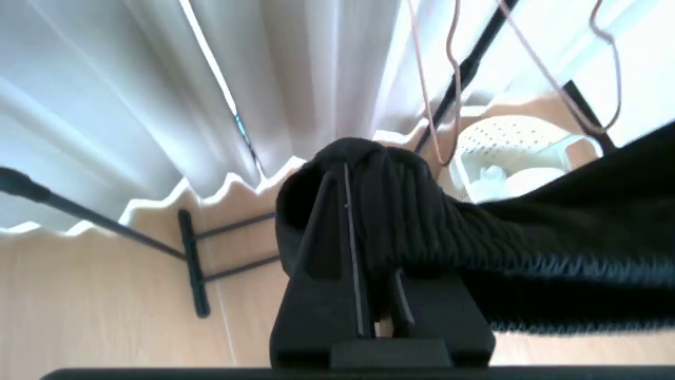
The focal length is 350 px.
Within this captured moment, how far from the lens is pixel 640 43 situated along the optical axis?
1.27 m

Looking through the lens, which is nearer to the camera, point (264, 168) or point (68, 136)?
point (68, 136)

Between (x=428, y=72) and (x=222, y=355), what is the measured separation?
1180mm

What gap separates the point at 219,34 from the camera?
0.70 meters

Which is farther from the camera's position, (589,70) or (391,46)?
(589,70)

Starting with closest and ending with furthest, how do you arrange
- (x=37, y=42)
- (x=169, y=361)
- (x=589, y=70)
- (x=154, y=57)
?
(x=37, y=42)
(x=154, y=57)
(x=169, y=361)
(x=589, y=70)

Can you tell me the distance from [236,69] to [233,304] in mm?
838

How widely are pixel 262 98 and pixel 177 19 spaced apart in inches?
13.71

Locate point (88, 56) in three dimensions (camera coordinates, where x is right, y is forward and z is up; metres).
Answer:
(-0.474, 0.664, 0.254)

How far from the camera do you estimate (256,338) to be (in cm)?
121.6

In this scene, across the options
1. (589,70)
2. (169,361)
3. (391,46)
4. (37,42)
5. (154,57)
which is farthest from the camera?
(589,70)

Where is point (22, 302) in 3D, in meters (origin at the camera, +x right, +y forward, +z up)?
(-1.131, 1.252, -0.415)

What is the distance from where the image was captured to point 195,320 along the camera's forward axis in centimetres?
123.2

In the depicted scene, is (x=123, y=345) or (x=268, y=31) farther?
(x=123, y=345)

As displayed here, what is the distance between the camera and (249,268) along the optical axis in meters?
1.30

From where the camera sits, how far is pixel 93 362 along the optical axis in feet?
3.82

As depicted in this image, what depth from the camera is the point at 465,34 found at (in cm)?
100.5

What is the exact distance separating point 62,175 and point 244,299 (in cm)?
68.5

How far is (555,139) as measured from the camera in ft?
3.89

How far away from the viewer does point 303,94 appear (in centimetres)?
100.6

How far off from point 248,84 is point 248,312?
2.632ft

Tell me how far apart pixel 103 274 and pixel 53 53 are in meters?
0.93

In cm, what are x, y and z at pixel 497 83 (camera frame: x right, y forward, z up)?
(64.2, 136.0, 41.2)
